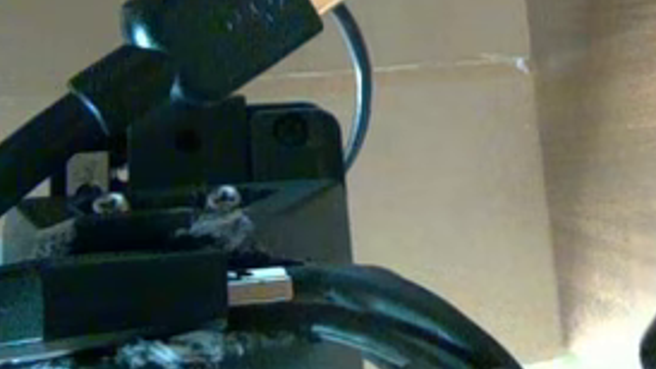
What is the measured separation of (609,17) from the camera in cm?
75.7

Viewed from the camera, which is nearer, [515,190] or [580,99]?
[580,99]

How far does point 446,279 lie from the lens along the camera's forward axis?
3.433ft

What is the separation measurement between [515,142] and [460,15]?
18.8cm

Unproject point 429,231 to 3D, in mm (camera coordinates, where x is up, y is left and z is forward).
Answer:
(-62, -138, 1042)

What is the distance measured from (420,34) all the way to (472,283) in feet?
1.125

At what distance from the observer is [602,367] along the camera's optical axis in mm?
907

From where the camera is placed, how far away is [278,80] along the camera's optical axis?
1.021m

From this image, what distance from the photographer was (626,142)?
754 mm

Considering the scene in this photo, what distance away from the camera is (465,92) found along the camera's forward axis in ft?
3.388

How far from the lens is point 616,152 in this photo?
785 millimetres

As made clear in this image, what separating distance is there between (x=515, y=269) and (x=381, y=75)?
32.0 centimetres

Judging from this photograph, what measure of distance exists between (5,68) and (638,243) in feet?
2.551

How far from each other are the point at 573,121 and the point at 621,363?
0.283 meters

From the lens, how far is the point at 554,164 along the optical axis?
985mm

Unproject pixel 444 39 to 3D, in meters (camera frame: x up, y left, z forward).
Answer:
(0.195, -0.157, 1.028)

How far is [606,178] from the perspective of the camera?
81.6cm

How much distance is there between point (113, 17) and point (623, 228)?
67.1 cm

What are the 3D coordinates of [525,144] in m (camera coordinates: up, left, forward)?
(0.053, -0.270, 1.038)
